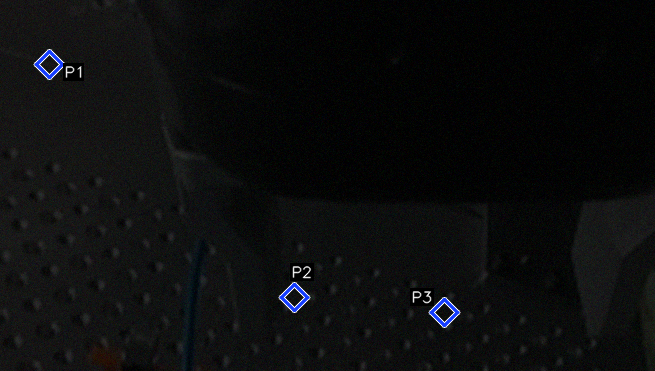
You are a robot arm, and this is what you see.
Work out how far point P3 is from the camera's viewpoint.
I'd estimate 0.443 metres.
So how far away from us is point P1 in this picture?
0.488 metres or so.
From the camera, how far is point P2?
Around 0.420 metres.
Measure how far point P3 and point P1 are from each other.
0.242 metres
